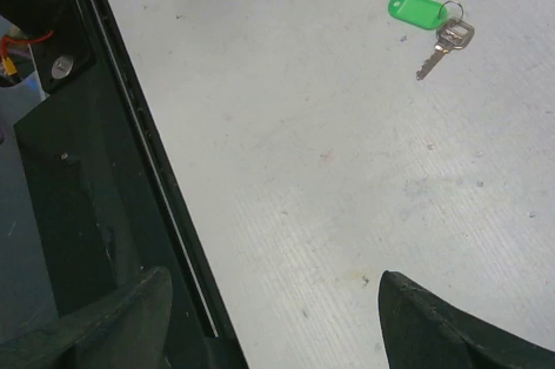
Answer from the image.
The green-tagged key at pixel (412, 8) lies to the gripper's right.
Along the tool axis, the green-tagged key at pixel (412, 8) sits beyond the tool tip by 279 millimetres.
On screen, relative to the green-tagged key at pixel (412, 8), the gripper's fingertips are lower.
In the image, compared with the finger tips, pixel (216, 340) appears lower.
